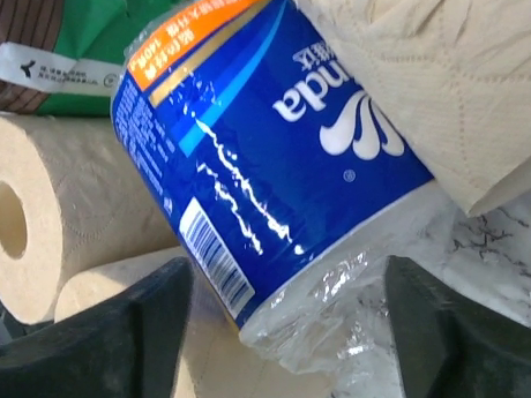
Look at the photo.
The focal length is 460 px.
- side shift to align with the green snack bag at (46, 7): Left: 10.7 cm
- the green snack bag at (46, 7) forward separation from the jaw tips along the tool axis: 11.4 cm
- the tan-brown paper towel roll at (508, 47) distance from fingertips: 9.0 cm
